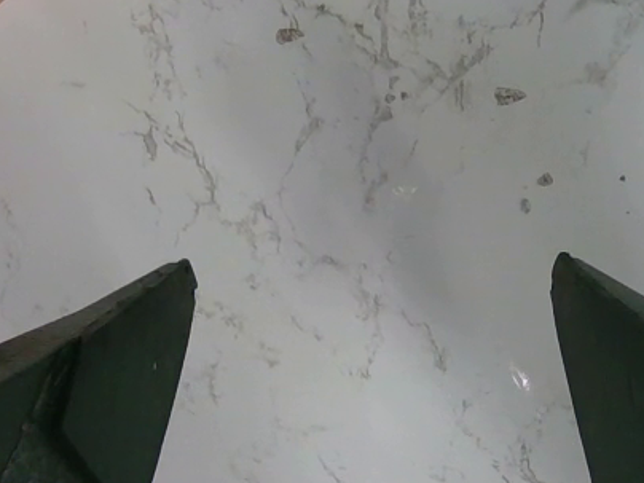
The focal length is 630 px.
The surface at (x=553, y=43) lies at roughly 21 centimeters from the camera.
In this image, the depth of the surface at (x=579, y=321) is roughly 13 centimeters.
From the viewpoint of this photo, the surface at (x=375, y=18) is 22 centimeters away.
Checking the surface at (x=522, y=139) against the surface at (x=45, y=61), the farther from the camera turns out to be the surface at (x=45, y=61).
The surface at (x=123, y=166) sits 26 centimeters from the camera.
